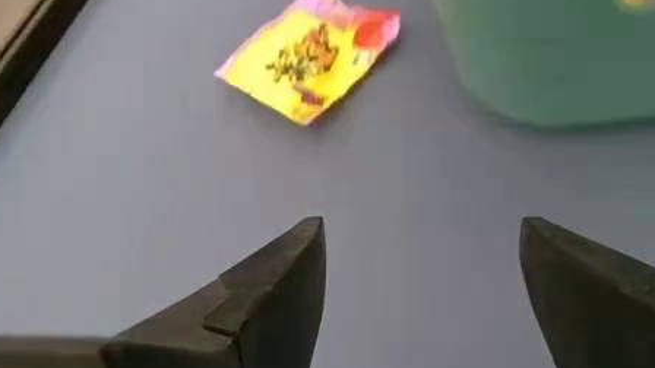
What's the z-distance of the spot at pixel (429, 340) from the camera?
6.8 in
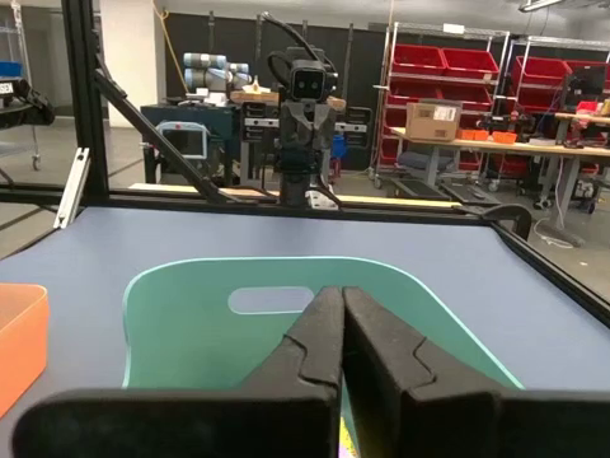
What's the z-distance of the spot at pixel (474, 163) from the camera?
165.3 in
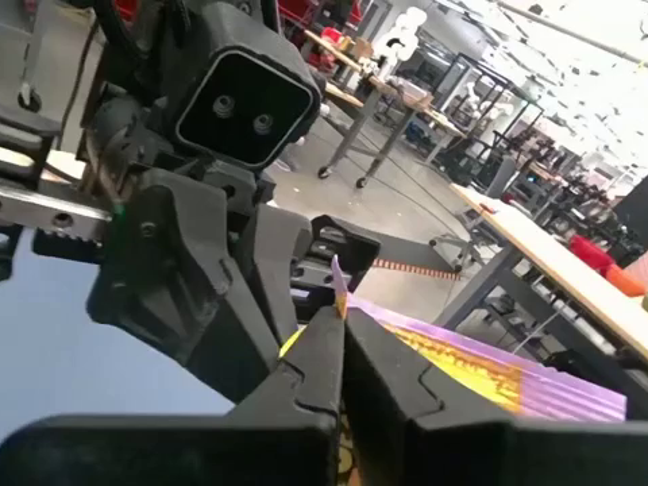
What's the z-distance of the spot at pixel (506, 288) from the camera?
107.3 in
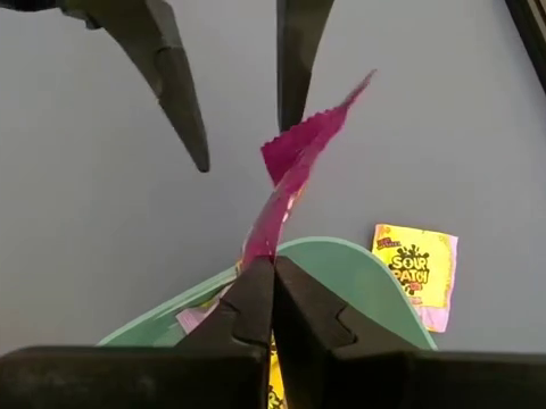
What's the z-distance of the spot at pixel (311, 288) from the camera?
3.3 in
